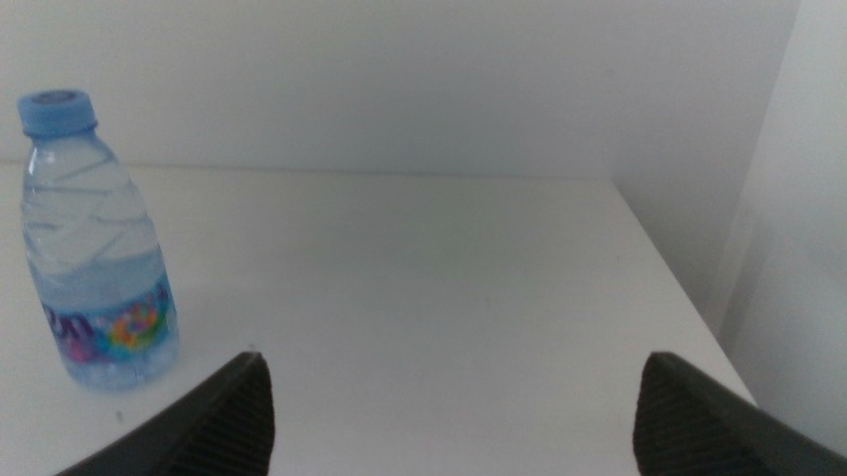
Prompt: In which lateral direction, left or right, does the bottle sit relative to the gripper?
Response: left

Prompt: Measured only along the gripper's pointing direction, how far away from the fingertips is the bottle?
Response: 186 mm

